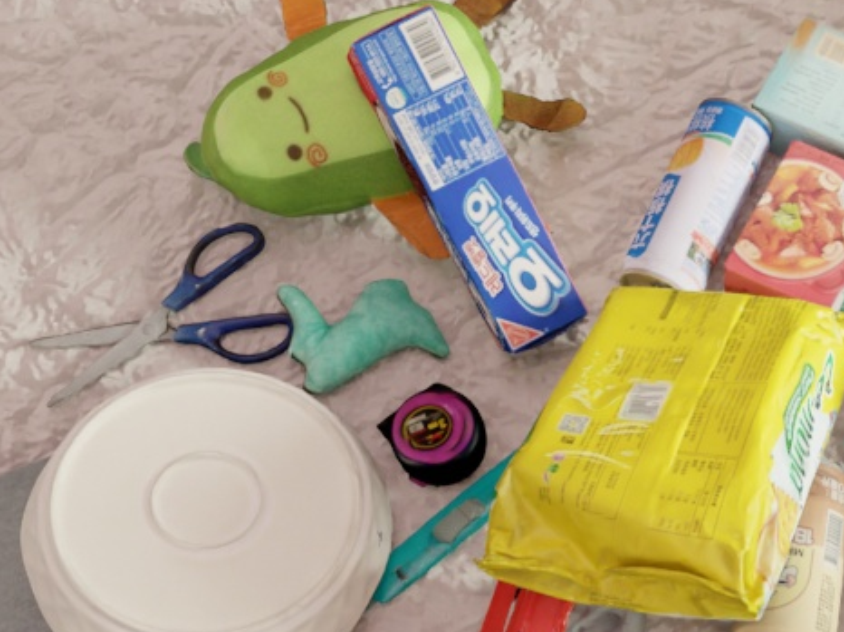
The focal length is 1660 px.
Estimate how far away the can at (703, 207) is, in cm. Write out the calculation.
Endpoints: (740, 105), (658, 287)
Physical size ≈ 12.5 cm
Apparent size = sqrt((740 - 658)^2 + (287 - 105)^2) = 200 px
Depth = focal length * physical size / apparent size = 1660 * 12.5 / 200 = 103.8 cm
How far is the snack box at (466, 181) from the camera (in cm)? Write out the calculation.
Endpoints: (383, 25), (548, 341)
Physical size ≈ 21.4 cm
Apparent size = sqrt((548 - 383)^2 + (341 - 25)^2) = 356 px
Depth = focal length * physical size / apparent size = 1660 * 21.4 / 356 = 99.8 cm
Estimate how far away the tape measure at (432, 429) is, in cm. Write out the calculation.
Endpoints: (413, 394), (465, 479)
Physical size ≈ 6.0 cm
Apparent size = sqrt((465 - 413)^2 + (479 - 394)^2) = 100 px
Depth = focal length * physical size / apparent size = 1660 * 6.0 / 100 = 99.6 cm
